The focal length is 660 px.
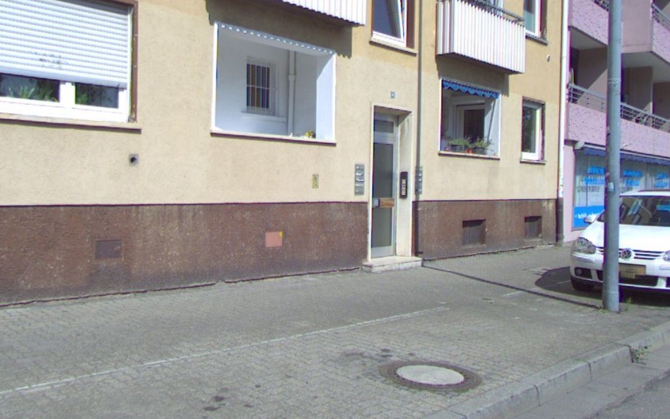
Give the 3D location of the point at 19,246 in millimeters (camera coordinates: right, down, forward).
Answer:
(-3200, 372, 6299)

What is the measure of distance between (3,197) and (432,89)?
8.31 metres

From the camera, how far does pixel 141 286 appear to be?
7535mm

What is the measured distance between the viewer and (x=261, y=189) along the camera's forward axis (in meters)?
9.02

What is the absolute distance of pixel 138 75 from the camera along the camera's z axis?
7.34 m

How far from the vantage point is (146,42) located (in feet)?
24.3

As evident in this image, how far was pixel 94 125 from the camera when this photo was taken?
272 inches

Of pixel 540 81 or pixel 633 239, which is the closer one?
pixel 633 239

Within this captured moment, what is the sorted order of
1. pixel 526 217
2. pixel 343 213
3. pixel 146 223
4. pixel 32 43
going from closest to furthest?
pixel 32 43, pixel 146 223, pixel 343 213, pixel 526 217

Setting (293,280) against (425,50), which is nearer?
(293,280)

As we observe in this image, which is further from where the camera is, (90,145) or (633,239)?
(633,239)

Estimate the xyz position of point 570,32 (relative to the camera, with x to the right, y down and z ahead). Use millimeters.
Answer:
(6603, -4877, 19837)

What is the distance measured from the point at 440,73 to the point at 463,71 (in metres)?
0.89

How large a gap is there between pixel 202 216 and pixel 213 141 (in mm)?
931

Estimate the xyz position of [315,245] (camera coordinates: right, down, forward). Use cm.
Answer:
(-32, 52, 1000)

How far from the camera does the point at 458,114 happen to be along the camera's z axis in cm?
1564

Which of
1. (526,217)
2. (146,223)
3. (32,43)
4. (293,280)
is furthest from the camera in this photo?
(526,217)

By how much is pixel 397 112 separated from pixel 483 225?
3.80 metres

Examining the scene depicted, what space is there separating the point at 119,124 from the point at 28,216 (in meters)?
1.47

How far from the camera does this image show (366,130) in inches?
429

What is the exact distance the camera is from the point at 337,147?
10.3m

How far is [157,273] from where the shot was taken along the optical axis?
25.2 ft

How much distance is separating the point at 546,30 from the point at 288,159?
963 cm
